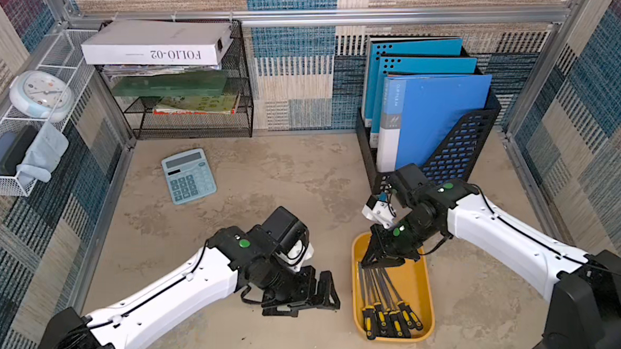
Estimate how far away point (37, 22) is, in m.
0.868
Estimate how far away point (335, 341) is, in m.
0.840
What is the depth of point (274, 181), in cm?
112.1
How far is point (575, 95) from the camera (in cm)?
97.9
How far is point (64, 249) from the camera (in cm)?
94.3
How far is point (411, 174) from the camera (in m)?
0.709
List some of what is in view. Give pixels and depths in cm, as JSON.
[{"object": "dark blue case in basket", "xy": [8, 148], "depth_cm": 66.5}, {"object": "green book on shelf", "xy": [199, 83], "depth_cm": 105.6}, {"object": "black wire desk shelf", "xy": [179, 79], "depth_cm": 102.1}, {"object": "white round clock", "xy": [42, 94], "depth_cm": 76.3}, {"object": "white folio box", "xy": [173, 40], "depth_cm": 83.9}]
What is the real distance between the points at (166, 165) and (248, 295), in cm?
61.9
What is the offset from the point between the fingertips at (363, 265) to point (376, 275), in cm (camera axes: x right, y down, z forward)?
4.8, 5.0, 11.2
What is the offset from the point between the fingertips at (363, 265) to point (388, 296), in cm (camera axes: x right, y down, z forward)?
6.9, 8.9, 8.1
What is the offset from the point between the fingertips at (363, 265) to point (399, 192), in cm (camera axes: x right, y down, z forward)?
5.1, -15.5, -9.5
